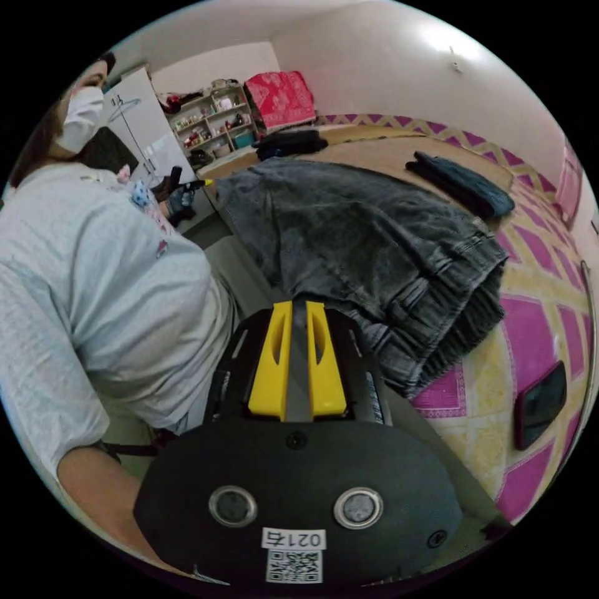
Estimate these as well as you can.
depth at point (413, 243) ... 0.24 metres.
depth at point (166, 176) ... 1.58 metres.
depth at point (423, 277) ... 0.21 metres.
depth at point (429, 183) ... 0.38 metres.
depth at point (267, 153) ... 0.80 metres.
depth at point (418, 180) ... 0.40 metres.
